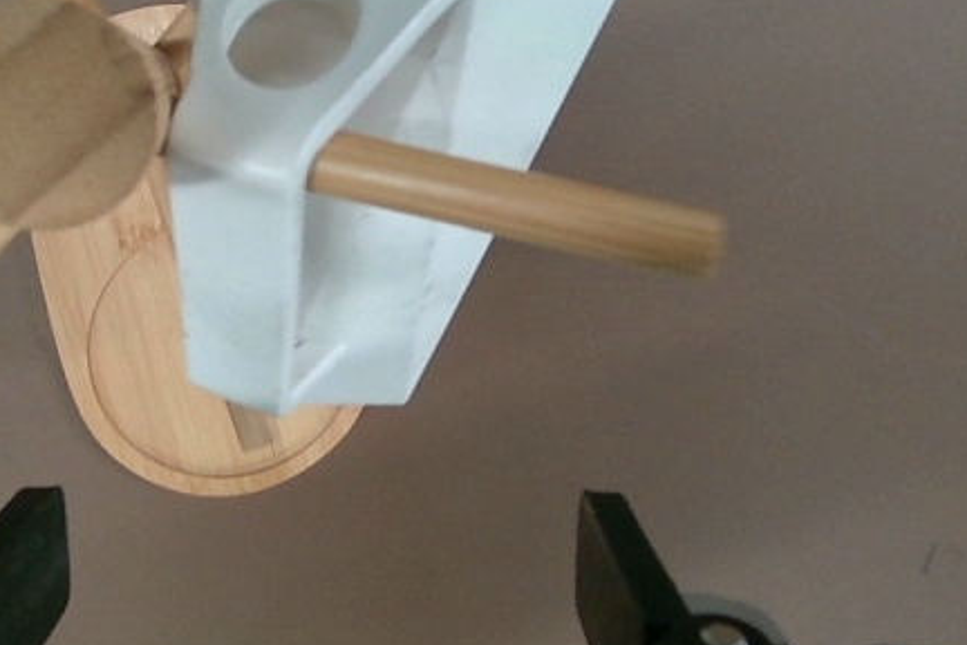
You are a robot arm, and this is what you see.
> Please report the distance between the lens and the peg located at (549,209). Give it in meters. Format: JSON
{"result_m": 0.111}
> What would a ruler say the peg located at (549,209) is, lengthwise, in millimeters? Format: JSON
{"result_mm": 54}
